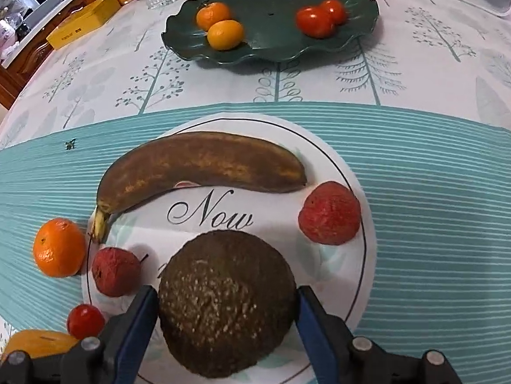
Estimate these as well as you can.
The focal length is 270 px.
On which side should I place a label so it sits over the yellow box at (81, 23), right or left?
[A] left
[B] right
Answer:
A
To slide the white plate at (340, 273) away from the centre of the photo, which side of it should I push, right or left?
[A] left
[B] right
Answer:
A
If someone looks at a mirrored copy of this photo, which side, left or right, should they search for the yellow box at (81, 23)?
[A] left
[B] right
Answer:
B
